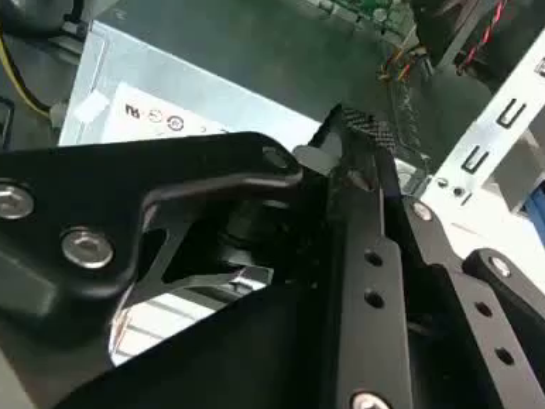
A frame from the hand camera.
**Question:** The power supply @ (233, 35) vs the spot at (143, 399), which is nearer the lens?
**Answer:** The spot at (143, 399), by the look of it.

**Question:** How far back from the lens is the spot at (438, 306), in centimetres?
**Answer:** About 9.6 cm.

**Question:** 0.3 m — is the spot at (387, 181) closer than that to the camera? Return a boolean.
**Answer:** True

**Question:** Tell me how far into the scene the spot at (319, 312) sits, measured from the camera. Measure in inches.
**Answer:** About 3.3 in.

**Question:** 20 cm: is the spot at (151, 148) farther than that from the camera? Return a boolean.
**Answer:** False

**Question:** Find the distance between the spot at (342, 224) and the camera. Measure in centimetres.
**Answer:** Looks like 10.0 cm.

